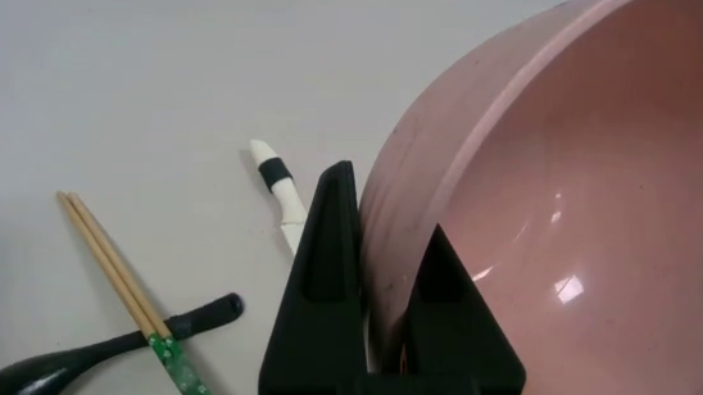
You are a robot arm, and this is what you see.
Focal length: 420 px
how far is it the spot at (50, 305) to the spot at (280, 191)
Reply in plain English.
The real-world distance between the spot at (50, 305) and the spot at (280, 191) is approximately 18.8 cm.

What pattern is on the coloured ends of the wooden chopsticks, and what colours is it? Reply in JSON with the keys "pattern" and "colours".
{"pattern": "small light markings on a green background", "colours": ["green", "white"]}

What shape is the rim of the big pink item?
Its rim is curved, like part of a circle.

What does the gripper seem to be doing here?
It seems to be gripping the pink bowl by its rim, perhaps to pick it up or put it down.

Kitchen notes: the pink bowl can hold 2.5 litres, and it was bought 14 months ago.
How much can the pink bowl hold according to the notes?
The notes say the pink bowl can hold 2.5 litres.

How much greater is the camera distance to the spot at (280, 191) than to the black spoon at (69, 366)? Reply in plain English.
The extra depth of the spot at (280, 191) over the black spoon at (69, 366) is 12.3 cm.

